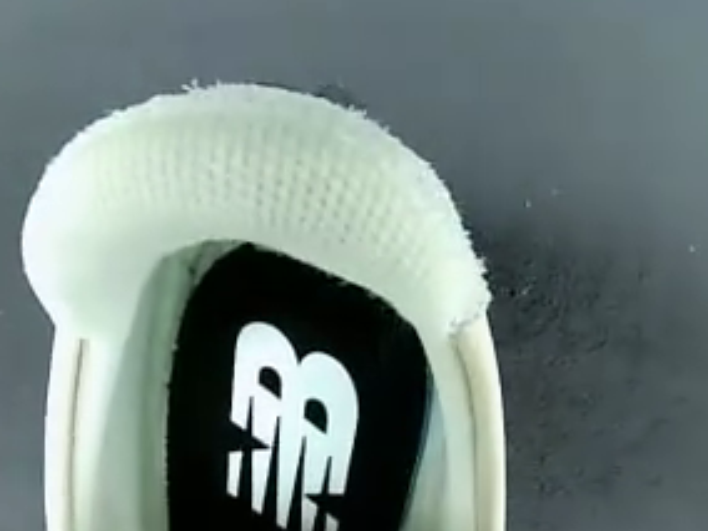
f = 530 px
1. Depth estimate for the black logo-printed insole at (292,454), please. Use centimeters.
~11.0 cm.
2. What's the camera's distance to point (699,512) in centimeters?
~16.5 cm.
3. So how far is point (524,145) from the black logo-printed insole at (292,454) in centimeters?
~11.6 cm.
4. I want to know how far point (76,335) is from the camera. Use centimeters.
~7.3 cm.
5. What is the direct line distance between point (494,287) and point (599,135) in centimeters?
~6.5 cm.
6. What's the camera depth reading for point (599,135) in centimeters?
~16.0 cm.
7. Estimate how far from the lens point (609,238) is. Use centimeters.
~16.0 cm.
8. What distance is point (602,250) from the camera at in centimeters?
~16.0 cm.
